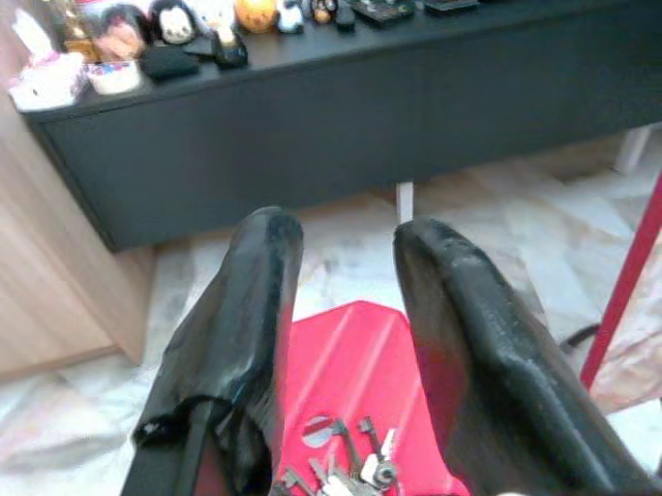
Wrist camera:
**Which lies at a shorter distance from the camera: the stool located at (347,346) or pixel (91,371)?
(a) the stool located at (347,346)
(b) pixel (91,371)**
(a) the stool located at (347,346)

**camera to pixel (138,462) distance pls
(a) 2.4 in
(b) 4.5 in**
(a) 2.4 in

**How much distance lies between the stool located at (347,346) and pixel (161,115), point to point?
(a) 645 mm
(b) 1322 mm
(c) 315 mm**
(a) 645 mm

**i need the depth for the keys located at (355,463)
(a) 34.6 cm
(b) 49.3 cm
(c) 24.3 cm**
(a) 34.6 cm

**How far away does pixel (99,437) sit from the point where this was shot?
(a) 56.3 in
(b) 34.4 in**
(b) 34.4 in

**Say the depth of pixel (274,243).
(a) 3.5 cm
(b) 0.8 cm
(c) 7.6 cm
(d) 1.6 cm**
(c) 7.6 cm

